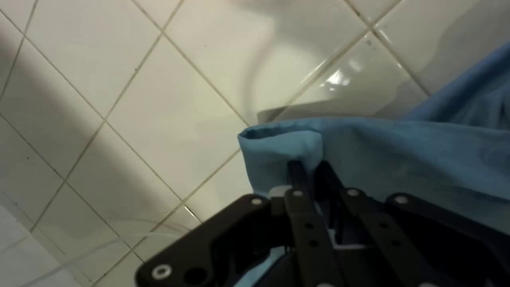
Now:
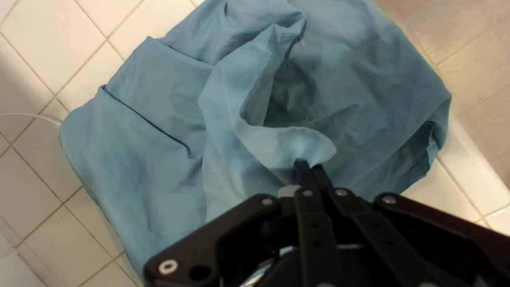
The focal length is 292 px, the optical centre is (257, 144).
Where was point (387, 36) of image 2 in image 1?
out of view
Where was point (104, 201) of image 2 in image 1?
out of view
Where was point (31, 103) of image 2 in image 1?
[152, 207]
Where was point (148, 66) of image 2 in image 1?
hidden
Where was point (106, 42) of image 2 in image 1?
hidden
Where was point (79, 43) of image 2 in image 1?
[214, 139]
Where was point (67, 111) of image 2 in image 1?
[199, 220]
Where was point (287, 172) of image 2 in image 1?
moved
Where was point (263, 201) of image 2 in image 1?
on the gripper
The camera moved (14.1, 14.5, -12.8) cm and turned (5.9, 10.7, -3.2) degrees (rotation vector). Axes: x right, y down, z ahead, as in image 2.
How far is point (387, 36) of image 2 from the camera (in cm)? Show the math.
Same point in image 1: out of view, so can't triangulate
Estimated depth ≈ 29.7 cm
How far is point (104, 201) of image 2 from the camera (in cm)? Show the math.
Same point in image 1: out of view, so can't triangulate
Estimated depth ≈ 34.1 cm
